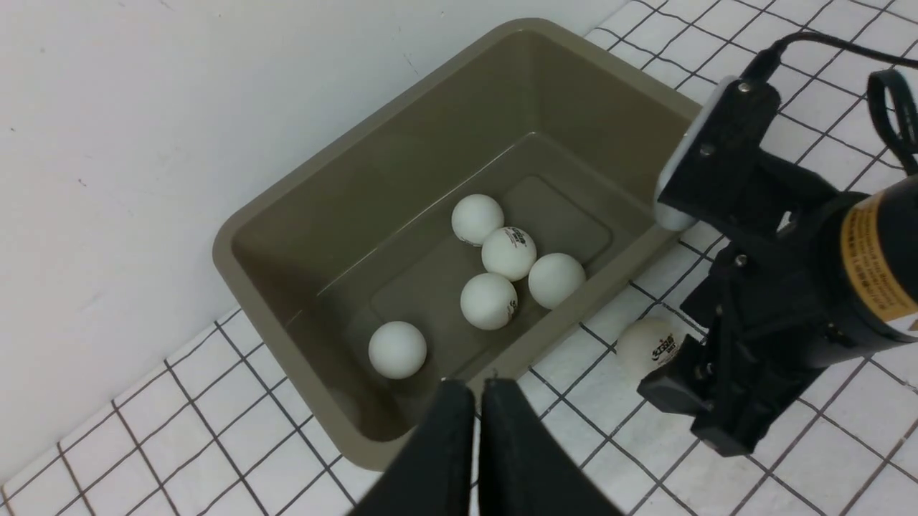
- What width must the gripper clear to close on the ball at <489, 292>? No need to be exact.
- 4 centimetres
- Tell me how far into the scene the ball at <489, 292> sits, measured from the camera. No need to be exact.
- 43 centimetres
